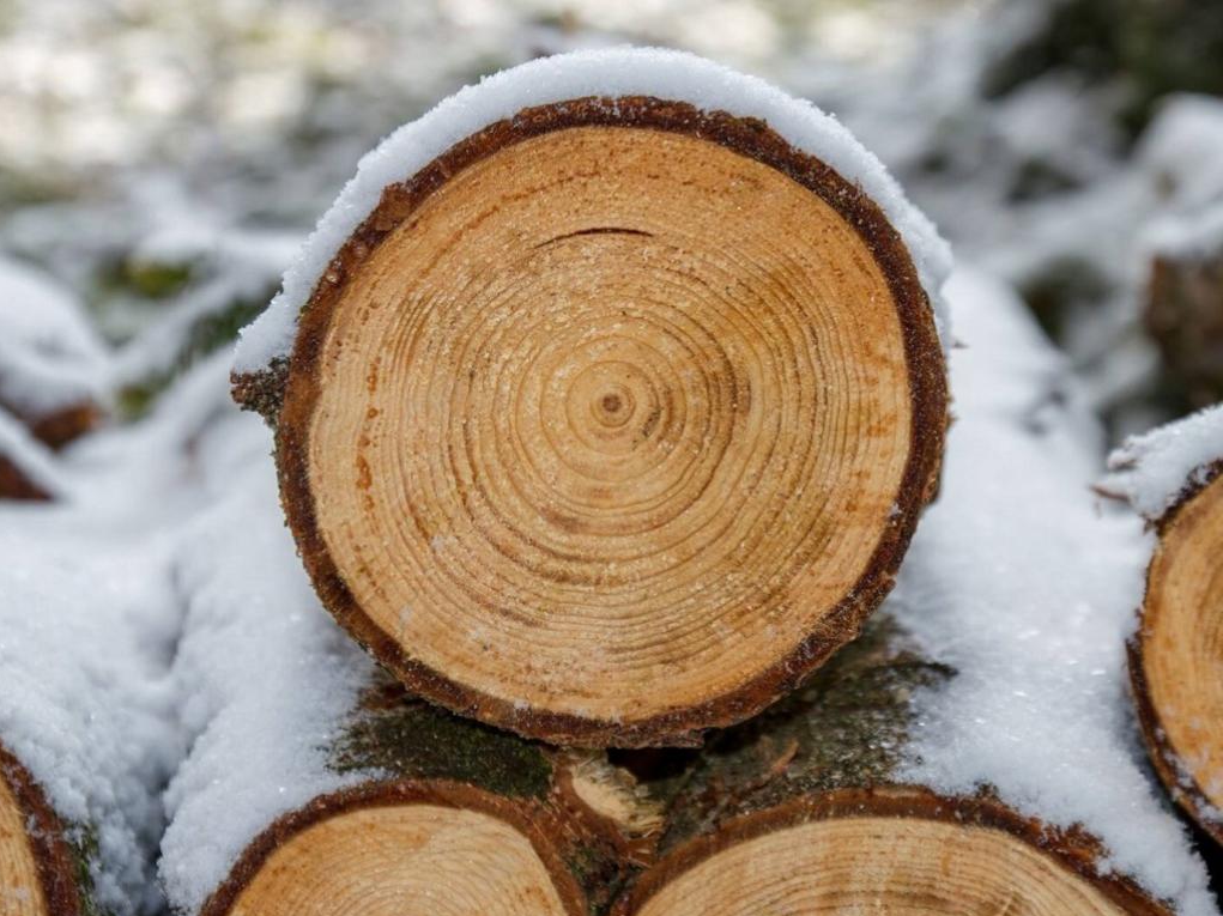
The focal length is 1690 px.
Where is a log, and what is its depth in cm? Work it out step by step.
Pixel: (610, 399)
Endpoints: (403, 680), (816, 116)
Size in the image = √((816 − 403)² + (680 − 116)²) = 699 px
True size ≈ 26.0 cm
Distance = focal length × true size / size in the image = 1690 × 26.0 / 699 = 62.9 cm
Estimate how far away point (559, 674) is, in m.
0.641
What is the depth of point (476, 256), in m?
0.623
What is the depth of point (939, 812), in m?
0.633
